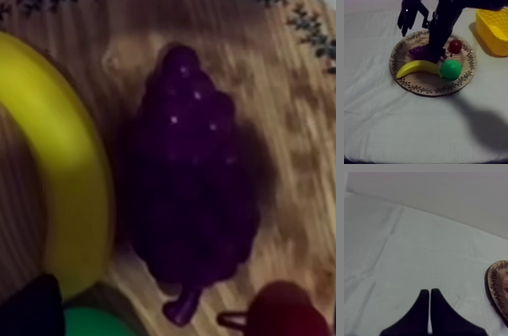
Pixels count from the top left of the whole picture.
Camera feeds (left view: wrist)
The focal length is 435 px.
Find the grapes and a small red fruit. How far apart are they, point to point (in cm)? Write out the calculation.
Grapes: pixel (193, 175), depth ≈ 18.6 cm
Small red fruit: pixel (287, 329), depth ≈ 22.1 cm
Difference across the image ≈ 9.4 cm
Depth difference = 22.1 - 18.6 = 3.5 cm
Distance = √(difference across the image² + depth difference²) = √(9.4² + 3.5²) = 10.0 cm
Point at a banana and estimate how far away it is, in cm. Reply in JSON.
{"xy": [58, 148], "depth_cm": 17.1}
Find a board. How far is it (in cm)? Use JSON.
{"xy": [325, 148], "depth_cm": 25.3}
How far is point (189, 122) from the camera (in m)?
0.185
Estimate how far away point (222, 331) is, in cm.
24.8
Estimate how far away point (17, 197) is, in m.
0.201
